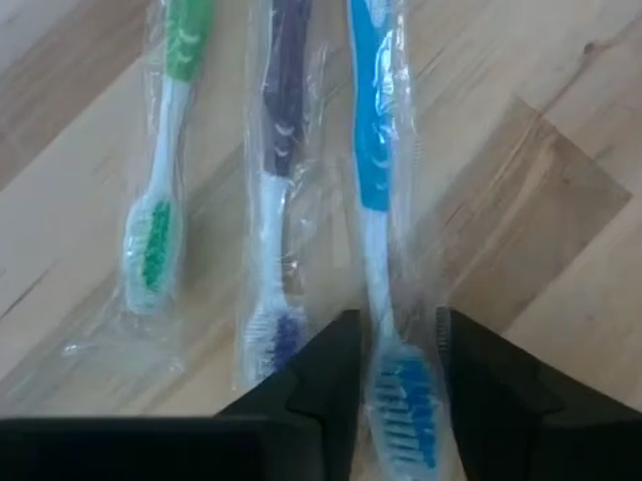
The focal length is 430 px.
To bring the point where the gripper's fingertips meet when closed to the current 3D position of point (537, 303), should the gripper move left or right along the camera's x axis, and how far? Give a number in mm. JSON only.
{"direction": "right", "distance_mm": 35}

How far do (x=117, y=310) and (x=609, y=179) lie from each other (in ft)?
0.457

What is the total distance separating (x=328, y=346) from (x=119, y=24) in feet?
0.403

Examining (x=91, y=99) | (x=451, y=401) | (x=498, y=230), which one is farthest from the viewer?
(x=91, y=99)

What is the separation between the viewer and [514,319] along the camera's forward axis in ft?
0.352

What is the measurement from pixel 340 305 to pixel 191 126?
0.220 ft

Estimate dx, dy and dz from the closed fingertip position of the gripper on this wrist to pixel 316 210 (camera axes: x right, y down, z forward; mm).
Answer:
(-22, -28, 10)

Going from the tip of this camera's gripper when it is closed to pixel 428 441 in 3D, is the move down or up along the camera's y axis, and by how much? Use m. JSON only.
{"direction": "down", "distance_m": 0.026}

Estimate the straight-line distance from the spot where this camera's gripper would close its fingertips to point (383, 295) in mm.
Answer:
8

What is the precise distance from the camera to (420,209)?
115mm

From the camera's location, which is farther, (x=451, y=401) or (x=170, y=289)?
(x=170, y=289)

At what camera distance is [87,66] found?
14.0cm

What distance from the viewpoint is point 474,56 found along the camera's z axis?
0.119 meters

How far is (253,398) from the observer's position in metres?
0.064

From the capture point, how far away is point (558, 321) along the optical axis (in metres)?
0.105

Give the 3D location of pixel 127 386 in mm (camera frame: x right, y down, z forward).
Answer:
(-53, 40, 123)

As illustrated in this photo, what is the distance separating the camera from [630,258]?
10.4 cm

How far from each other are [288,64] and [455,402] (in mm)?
95

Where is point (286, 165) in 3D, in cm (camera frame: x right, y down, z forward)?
(-0.9, -2.0, 11.4)

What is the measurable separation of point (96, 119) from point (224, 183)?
46 mm

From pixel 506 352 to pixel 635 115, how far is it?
8.1 cm

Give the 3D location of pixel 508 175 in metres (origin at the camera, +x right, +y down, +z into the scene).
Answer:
(0.051, -0.017, 0.112)

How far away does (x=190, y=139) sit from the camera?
0.421 ft

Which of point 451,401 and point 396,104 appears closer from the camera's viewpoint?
point 451,401

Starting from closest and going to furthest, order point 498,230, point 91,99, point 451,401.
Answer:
point 451,401, point 498,230, point 91,99

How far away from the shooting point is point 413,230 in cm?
11.5
